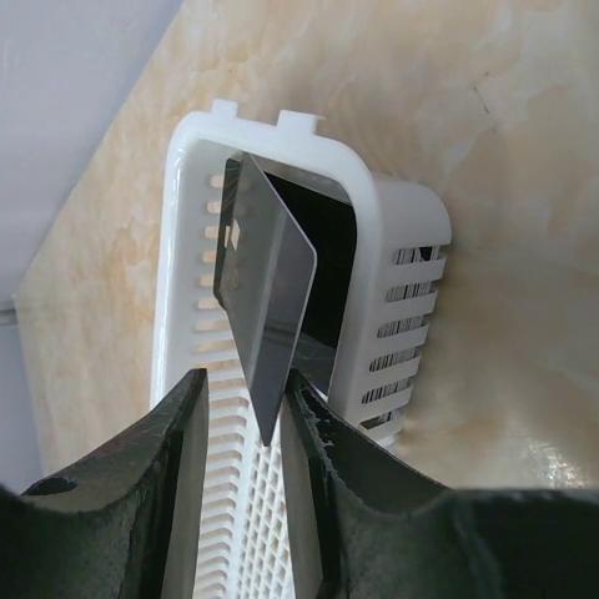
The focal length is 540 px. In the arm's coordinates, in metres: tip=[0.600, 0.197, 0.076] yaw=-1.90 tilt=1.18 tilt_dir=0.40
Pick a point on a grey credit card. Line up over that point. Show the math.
Grey credit card: pixel (267, 256)
Where the gripper would land: (372, 359)
Error right in the picture ~ 0.009 m, ignoring height (the point only appears left of the landing spot because of the viewpoint)
Error up in the picture ~ 0.034 m
Picture right, in the arm's axes = (cos(yaw), sin(yaw)) = (cos(-1.90), sin(-1.90)) = (-0.323, -0.946)
Picture up, in the arm's axes = (-sin(yaw), cos(yaw)) = (0.946, -0.323)
Move = error right * picture right + error up * picture up = 0.009 * (-0.323, -0.946) + 0.034 * (0.946, -0.323) = (0.029, -0.019) m
New position = tip + move = (0.600, 0.197) + (0.029, -0.019) = (0.629, 0.178) m
Distance to move = sqrt(0.029**2 + (-0.019)**2) = 0.035 m
Lined up before moving (within 0.02 m)? 0.035 >= 0.02, so no
